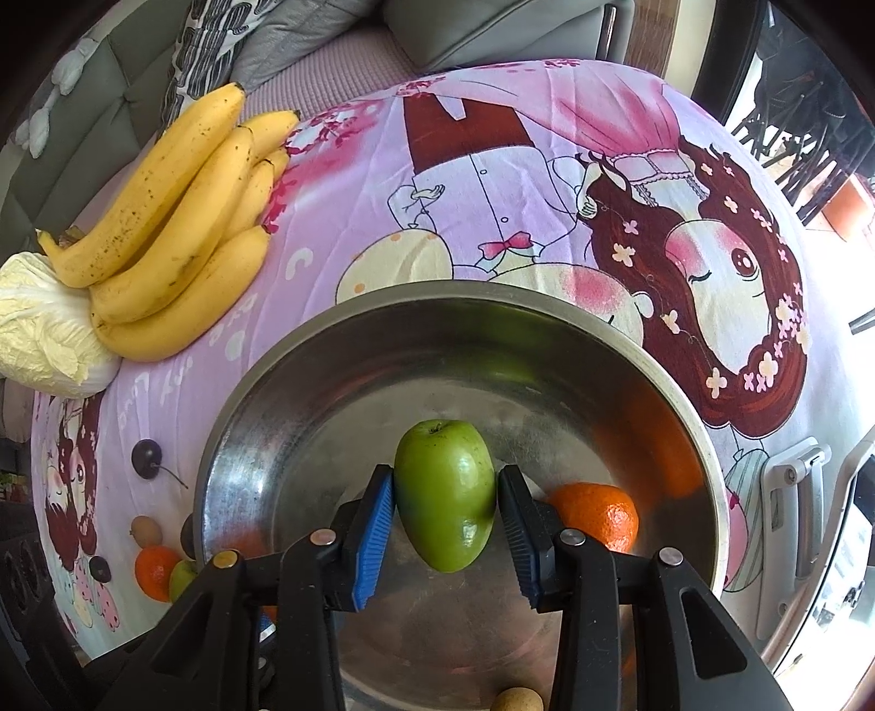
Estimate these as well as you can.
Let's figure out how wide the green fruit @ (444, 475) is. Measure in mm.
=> Around 34 mm.
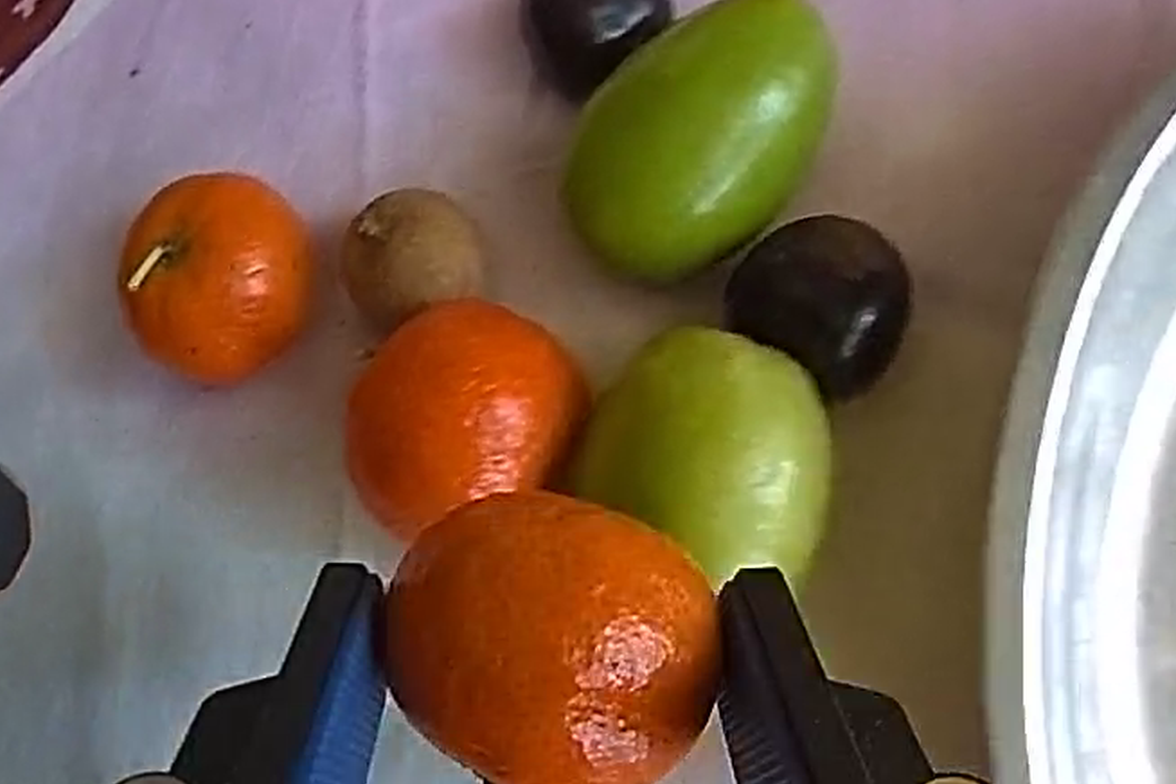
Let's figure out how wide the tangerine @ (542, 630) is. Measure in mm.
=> Around 35 mm.
